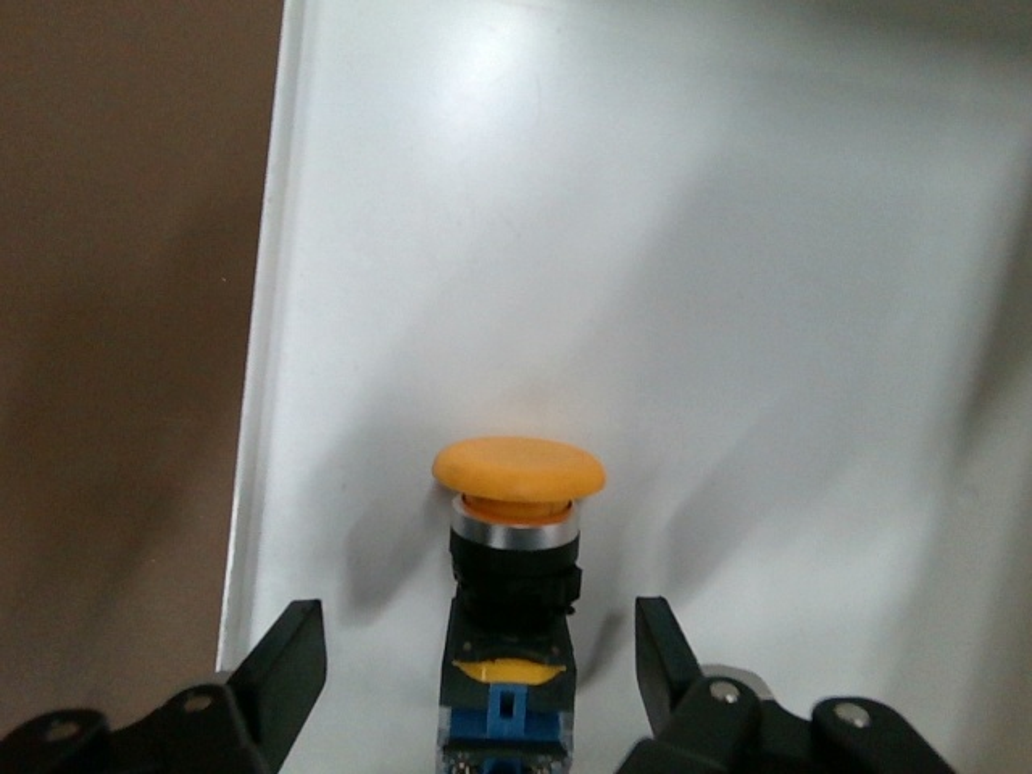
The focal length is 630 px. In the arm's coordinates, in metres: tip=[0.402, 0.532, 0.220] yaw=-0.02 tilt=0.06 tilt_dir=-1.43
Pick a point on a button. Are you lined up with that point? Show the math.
Button: at (516, 557)
Where the gripper would land: (478, 616)
Error right in the image ≈ 0.010 m
Error up in the image ≈ 0.026 m
Image right, in the arm's axes = (cos(yaw), sin(yaw)) = (cos(-0.02), sin(-0.02)) = (1.000, -0.020)
Image up, in the arm's axes = (-sin(yaw), cos(yaw)) = (0.020, 1.000)
Move = error right × image right + error up × image up = 0.010 × (1.000, -0.020) + 0.026 × (0.020, 1.000) = (0.011, 0.026) m
Target = tip + move = (0.402, 0.532) + (0.011, 0.026) = (0.413, 0.558) m
Length of the move = √(0.011² + 0.026²) = 0.028 m
Lined up (within 0.02 m)? 0.028 ≥ 0.02, so no
